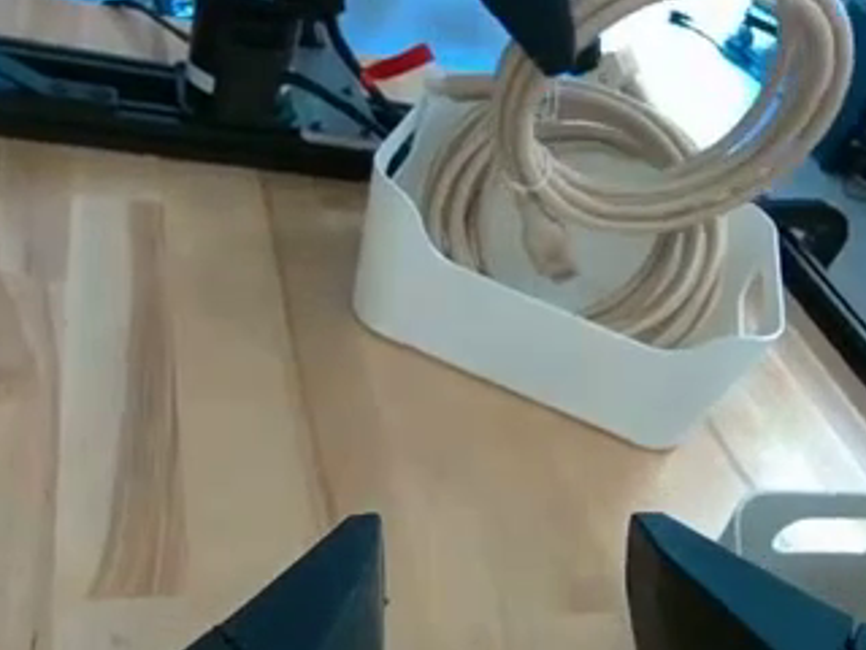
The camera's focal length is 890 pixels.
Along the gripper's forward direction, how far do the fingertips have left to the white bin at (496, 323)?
Measured along the approach axis, the fingertips are short of the white bin at (496, 323) by 11.7in.
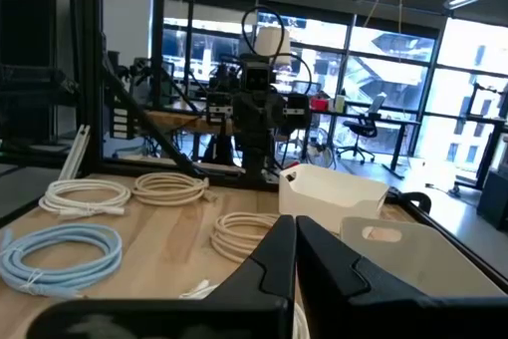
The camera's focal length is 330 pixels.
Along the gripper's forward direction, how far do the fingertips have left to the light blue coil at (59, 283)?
Measured along the approach axis, the fingertips are short of the light blue coil at (59, 283) by 7.8in.
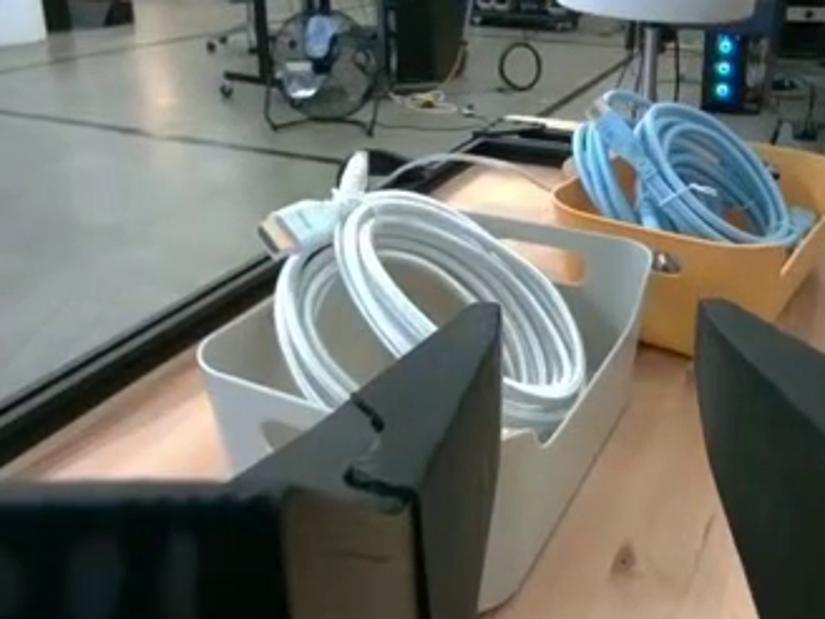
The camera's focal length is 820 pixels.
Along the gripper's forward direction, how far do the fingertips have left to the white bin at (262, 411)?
Measured along the approach axis, the fingertips are short of the white bin at (262, 411) by 5.6in.
